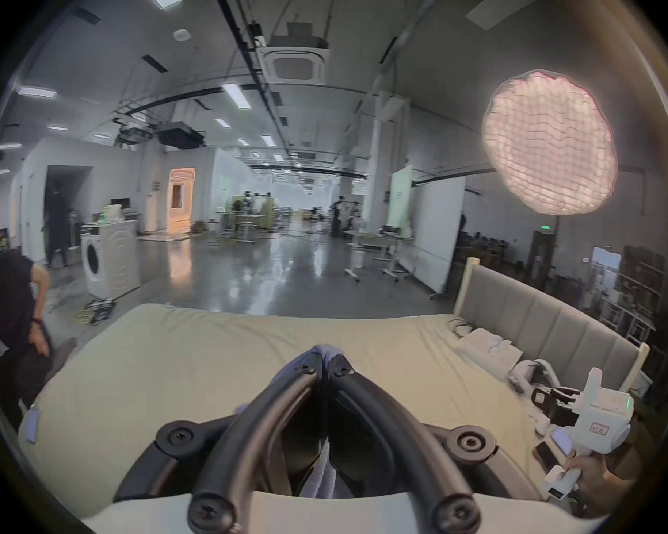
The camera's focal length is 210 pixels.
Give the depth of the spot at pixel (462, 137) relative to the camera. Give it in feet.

17

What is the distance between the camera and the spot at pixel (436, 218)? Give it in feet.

10

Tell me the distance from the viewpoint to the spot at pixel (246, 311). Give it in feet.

7

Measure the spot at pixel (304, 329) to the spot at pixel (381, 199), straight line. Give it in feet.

18

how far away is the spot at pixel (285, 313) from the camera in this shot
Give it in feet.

7

